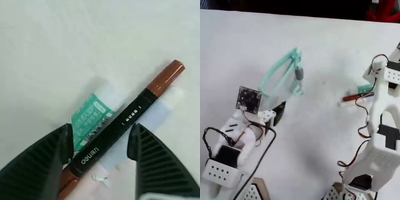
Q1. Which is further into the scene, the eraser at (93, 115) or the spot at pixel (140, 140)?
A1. The eraser at (93, 115).

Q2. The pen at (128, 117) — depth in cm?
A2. 16.5 cm.

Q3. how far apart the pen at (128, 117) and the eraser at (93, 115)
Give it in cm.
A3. 2.3 cm.

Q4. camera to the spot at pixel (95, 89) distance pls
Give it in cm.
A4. 17.0 cm.

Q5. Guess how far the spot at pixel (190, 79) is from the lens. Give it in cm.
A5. 17.1 cm.

